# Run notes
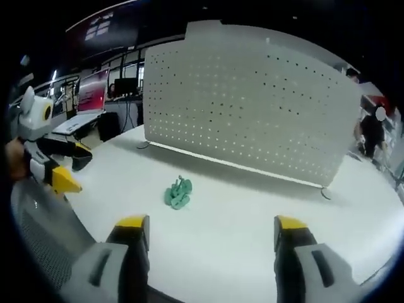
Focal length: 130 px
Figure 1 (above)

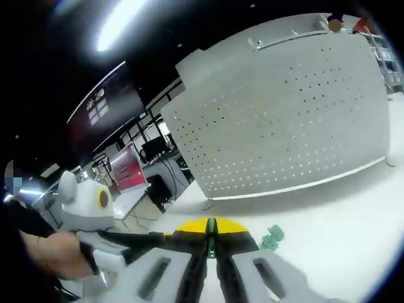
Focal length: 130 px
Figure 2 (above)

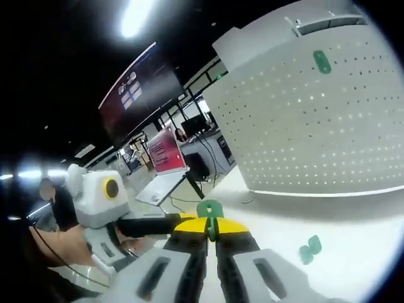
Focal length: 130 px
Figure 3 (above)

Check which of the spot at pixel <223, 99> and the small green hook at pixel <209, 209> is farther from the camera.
It would be the spot at pixel <223, 99>.
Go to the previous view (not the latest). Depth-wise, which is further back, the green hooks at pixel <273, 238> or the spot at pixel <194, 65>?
It's the spot at pixel <194, 65>.
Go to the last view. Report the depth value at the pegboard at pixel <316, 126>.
Close to 0.201 m.
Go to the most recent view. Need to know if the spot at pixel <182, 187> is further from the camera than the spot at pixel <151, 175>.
No
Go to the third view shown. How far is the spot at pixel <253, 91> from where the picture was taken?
Roughly 0.261 m.
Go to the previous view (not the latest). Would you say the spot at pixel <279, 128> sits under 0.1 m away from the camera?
No
